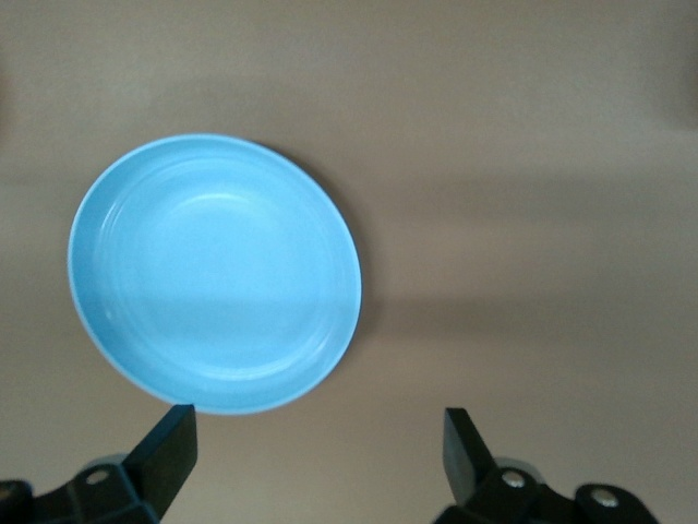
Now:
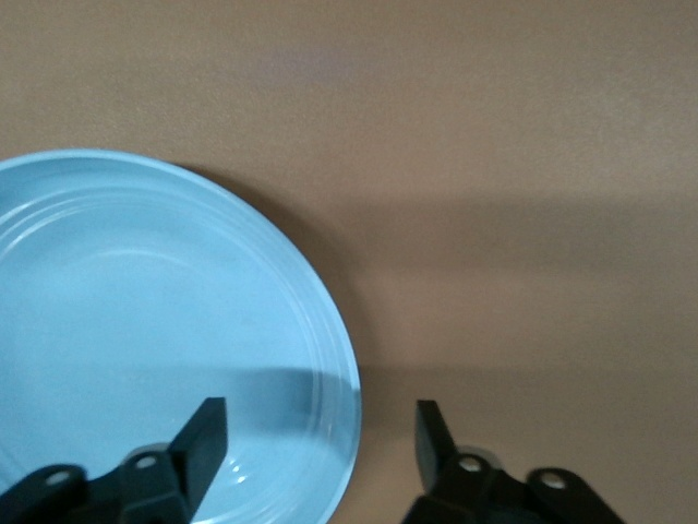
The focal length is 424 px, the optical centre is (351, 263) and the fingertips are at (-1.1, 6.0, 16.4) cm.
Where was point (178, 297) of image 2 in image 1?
[249, 228]
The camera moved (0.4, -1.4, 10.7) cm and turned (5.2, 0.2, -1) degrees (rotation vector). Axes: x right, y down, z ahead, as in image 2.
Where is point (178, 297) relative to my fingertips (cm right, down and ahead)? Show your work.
Match in image 1: (249, 228)
Lens distortion: small
Corrected for the turn = (249, 228) rotated by (-5.2, -0.2, 1) degrees = (248, 265)
Disparity in x = 248 - 178 = 70 px
Pixels from centre = 248 - 351 = -103 px
Depth = (focal length · move right - pixels from centre · move ahead) / disparity = (424 · 0.4 - (-103) · 10.7) / 70 = (169.6 - (-1102.1)) / 70 = 1271.7 / 70 = 18.2 cm
Right of the camera = (x - centre x) · depth / focal length = (178 - 351) · 18.2 / 424 = -7.4 cm
Down from the camera = (y - centre y) · depth / focal length = (297 - 263) · 18.2 / 424 = 1.5 cm
From the fingertips = (right, down, depth) - fingertips = (-7.4, 1.5, 18.2) - (-1.1, 6.0, 16.4) = (-6.3, -4.5, 1.8) cm
Would the fingertips close on that exact spot? no
